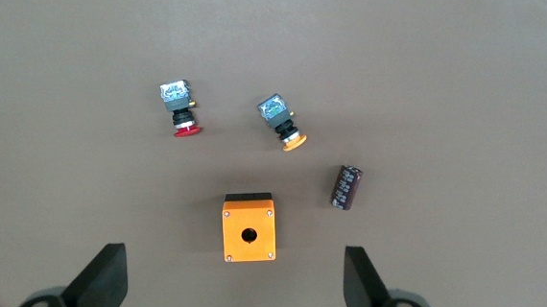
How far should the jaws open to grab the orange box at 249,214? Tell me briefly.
The orange box at 249,214 is roughly 72 millimeters across.

